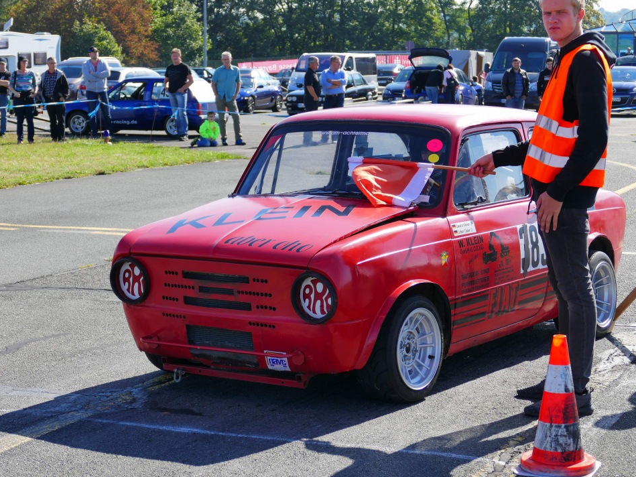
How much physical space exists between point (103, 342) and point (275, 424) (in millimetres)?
2066

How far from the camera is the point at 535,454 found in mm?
4110

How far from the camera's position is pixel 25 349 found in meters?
6.26

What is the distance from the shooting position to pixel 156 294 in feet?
16.7

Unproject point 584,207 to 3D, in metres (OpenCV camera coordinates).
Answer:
(1.27, -0.15, 4.60)

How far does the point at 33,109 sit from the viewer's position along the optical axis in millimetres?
21887

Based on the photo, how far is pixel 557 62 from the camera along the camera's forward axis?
4.68 metres

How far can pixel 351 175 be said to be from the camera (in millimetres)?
5708

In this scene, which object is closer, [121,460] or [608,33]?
[121,460]

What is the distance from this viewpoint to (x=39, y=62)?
37408 mm

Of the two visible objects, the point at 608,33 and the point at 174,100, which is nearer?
the point at 174,100

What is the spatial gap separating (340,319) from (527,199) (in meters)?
1.96

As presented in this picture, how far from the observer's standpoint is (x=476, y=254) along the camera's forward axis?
5.40 meters

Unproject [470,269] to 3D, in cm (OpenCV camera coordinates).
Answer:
(85, 17, 534)

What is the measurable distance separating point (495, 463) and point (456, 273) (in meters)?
1.30

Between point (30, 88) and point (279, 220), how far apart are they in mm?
18078

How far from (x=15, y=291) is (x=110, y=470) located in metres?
4.17

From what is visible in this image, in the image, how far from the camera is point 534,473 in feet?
13.3

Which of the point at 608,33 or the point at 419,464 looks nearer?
the point at 419,464

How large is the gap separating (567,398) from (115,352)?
3160 mm

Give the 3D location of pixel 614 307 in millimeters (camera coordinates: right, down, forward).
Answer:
(1999, 463, 6475)

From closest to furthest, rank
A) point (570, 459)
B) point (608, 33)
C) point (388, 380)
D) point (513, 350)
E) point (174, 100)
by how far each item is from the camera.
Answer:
point (570, 459)
point (388, 380)
point (513, 350)
point (174, 100)
point (608, 33)

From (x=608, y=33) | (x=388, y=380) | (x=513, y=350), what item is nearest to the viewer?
(x=388, y=380)
